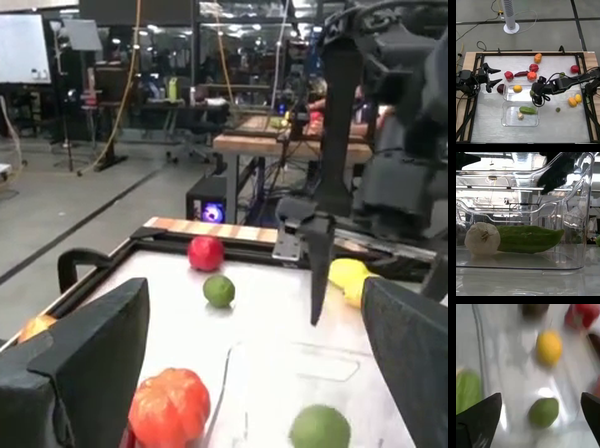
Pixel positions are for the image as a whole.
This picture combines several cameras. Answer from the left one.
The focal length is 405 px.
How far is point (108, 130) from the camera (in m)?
4.952
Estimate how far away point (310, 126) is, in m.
2.100
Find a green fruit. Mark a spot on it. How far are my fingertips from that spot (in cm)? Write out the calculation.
Where the fingertips would meet: at (256, 298), depth ≈ 11.0 cm
Green fruit: at (317, 427), depth ≈ 37.0 cm
Ahead = object depth − fingertip depth = 37.0 − 11.0 = 26.0 cm
Right of the fingertips ≈ 8.1 cm
Down from the fingertips ≈ 16.5 cm
Total distance = √(ahead² + right² + down²) = √(26.0² + 8.1² + 16.5²) = 31.8 cm
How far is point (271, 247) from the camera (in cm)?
83.0
